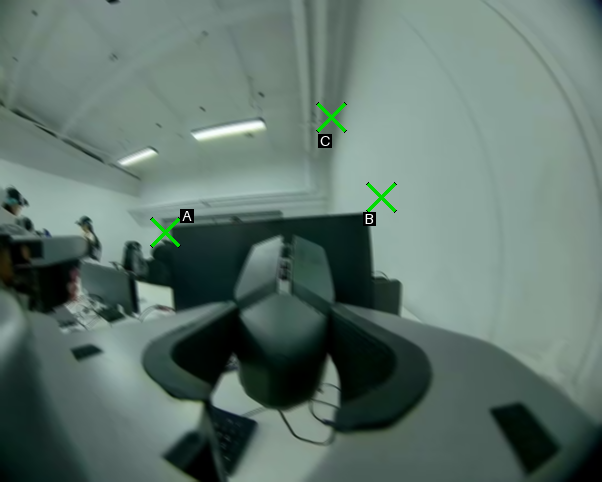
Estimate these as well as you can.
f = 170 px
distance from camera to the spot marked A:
4.02 meters.
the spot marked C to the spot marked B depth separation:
1.18 meters.
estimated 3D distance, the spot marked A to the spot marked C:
5.15 meters.
